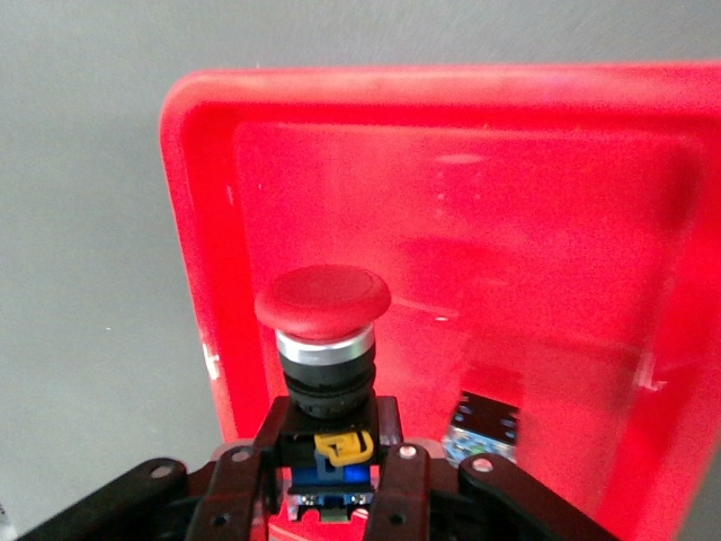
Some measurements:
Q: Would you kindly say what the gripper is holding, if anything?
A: The gripper is holding a push-button switch with a red mushroom-shaped top.
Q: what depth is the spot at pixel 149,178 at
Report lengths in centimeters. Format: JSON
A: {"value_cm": 27.3}
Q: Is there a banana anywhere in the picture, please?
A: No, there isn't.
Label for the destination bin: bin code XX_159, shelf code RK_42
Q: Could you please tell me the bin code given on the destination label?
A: The bin code on the label is XX_159.
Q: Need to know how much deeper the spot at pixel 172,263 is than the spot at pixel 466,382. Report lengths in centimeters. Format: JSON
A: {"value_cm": 5.1}
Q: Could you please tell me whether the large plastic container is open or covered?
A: Open, with no lid
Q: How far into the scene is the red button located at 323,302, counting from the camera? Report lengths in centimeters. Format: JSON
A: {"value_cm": 12.2}
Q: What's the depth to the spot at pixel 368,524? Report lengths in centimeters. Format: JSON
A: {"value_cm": 8.6}
